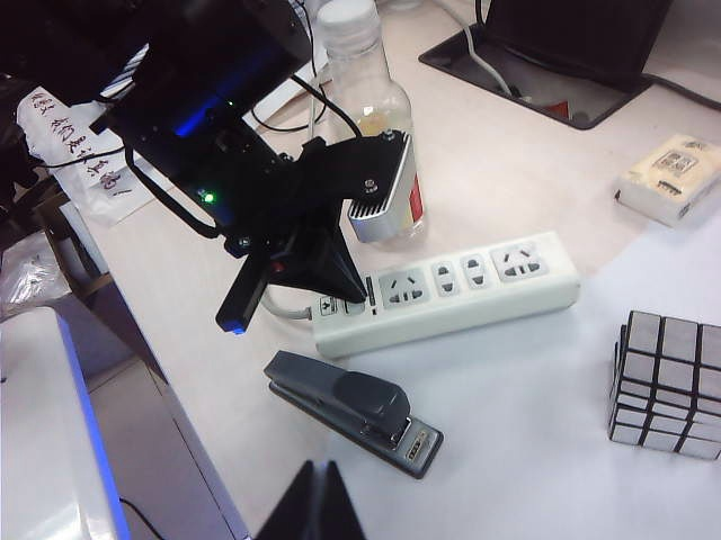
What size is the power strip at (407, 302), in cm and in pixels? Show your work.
Physical size ≈ 19.4 cm
Edges: (313, 323), (574, 265)
Size in the image = sqrt((574 - 313)^2 + (323 - 265)^2) = 267 px
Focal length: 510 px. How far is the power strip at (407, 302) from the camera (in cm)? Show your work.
Distance from the camera = focal length * physical size / size in the image = 510 * 19.4 / 267 = 37.1 cm
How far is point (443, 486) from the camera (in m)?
0.322
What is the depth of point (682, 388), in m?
0.275
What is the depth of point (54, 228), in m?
1.205
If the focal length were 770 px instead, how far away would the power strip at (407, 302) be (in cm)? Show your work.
Distance from the camera = focal length * physical size / size in the image = 770 * 19.4 / 267 = 55.9 cm
